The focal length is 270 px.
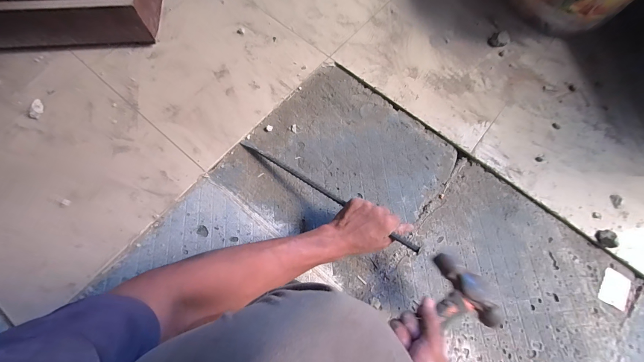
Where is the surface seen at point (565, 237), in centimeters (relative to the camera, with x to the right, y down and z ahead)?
(48.5, 11.4, 54.6)

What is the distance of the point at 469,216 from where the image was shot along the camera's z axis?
0.557 meters

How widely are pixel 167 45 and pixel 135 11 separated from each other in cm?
10.1

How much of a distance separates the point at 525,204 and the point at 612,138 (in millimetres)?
267

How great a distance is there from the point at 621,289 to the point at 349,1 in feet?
2.823

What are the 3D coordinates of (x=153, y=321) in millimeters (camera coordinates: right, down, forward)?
(-129, 107, 209)

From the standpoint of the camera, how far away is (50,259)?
497 millimetres

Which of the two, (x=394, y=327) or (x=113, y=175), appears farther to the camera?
(x=113, y=175)

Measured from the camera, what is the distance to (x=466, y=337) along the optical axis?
484 mm

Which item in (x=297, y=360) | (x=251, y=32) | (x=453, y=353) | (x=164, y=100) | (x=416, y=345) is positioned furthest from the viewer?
(x=251, y=32)

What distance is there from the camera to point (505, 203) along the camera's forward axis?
0.562 meters

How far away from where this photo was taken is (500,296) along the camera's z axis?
0.507 m

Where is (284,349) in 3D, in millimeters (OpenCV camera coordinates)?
(-14, 61, 100)

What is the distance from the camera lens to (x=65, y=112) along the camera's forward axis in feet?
1.930

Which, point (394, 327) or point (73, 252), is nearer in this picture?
point (394, 327)

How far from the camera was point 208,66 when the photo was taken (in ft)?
2.089

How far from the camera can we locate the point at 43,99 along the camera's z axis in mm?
589

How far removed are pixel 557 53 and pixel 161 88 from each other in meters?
0.967

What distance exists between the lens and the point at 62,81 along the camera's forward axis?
0.603m

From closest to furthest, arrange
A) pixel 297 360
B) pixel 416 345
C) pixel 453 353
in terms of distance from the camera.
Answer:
pixel 297 360 → pixel 416 345 → pixel 453 353

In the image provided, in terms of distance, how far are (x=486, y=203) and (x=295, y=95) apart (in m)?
0.471

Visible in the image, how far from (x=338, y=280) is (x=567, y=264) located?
1.454 feet

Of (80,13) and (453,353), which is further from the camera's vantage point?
(80,13)
